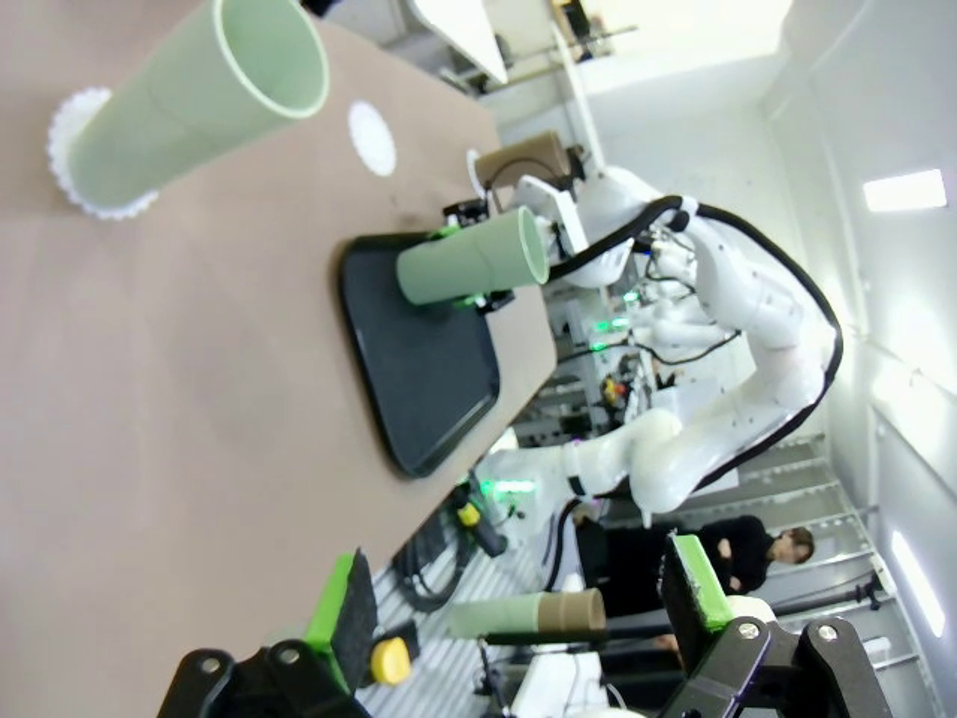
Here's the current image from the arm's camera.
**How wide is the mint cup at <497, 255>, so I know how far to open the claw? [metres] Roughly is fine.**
Around 0.07 metres, I'd say.

